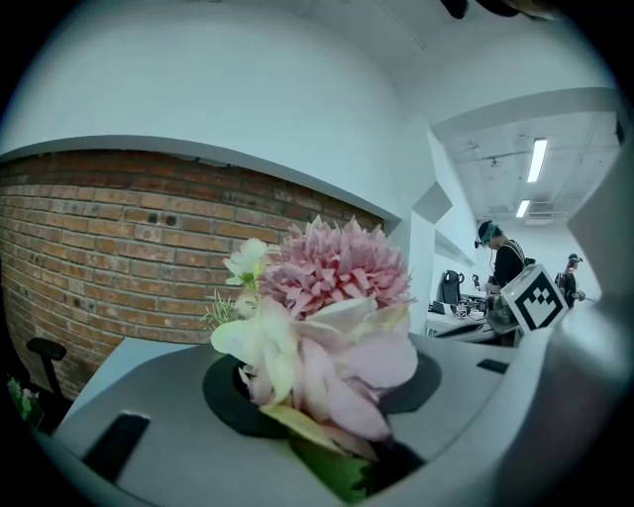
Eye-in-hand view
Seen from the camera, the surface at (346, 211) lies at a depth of 755 millimeters.
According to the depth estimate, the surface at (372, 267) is 87 millimeters from the camera.
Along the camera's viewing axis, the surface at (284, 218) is 589 millimeters out.
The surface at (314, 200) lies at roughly 657 millimeters from the camera.
